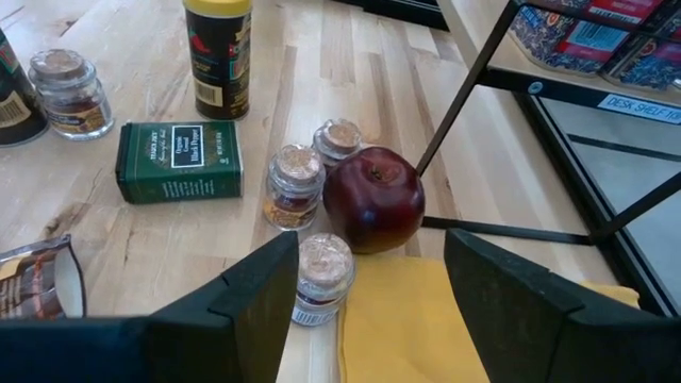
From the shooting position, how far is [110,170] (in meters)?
0.259

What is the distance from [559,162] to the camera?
382 millimetres

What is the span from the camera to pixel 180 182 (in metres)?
0.238

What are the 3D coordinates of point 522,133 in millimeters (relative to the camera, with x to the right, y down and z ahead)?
(223, -68, 416)

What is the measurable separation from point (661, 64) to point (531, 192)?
17.4 cm

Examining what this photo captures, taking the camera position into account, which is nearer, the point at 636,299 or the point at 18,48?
the point at 636,299

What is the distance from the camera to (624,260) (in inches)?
11.64

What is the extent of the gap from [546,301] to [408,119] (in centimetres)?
33.7

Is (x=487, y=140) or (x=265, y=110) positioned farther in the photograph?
(x=487, y=140)

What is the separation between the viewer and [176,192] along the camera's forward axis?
24.4 cm

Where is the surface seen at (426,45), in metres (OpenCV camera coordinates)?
(0.128, -0.214, 0.509)

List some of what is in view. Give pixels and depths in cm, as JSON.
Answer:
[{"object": "small cork-topped jar", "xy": [322, 273], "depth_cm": 18.5}, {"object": "green tin", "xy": [179, 160], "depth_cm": 24.0}]

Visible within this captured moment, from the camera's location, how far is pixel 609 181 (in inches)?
66.75

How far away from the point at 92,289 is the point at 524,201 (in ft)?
1.184

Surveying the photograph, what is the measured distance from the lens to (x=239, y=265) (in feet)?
0.260

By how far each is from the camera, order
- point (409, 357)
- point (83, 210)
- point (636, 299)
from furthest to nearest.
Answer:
point (636, 299)
point (83, 210)
point (409, 357)

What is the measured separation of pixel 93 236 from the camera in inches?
8.86

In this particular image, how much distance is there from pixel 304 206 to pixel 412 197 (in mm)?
74
